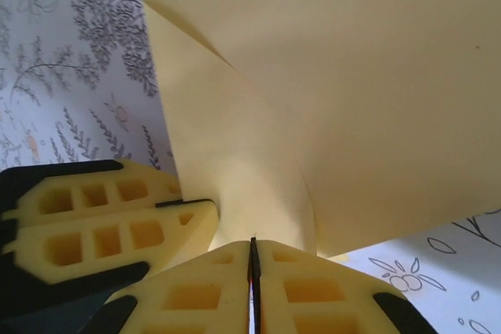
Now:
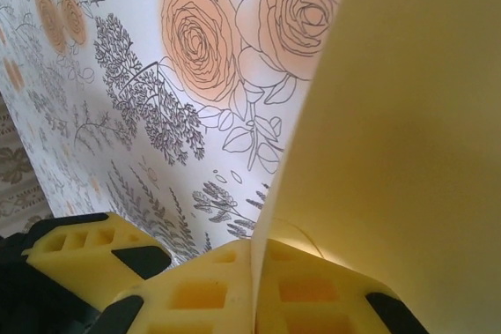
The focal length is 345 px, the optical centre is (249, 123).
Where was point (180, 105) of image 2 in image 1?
hidden
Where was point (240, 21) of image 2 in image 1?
out of view
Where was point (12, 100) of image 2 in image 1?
out of view
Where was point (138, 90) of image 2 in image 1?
[122, 10]
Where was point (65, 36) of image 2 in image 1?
out of view
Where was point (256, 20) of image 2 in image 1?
out of view
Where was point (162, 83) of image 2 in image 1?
out of view
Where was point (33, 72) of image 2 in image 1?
out of view
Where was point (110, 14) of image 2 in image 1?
out of view
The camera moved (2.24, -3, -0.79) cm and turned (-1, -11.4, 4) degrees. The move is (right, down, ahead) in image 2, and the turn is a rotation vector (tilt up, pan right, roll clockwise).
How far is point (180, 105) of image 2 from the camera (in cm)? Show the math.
Same point in image 1: hidden, so can't triangulate
Depth by eye: about 12.9 cm
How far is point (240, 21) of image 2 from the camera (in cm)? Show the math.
Same point in image 1: out of view, so can't triangulate
Depth by eye: about 9.0 cm
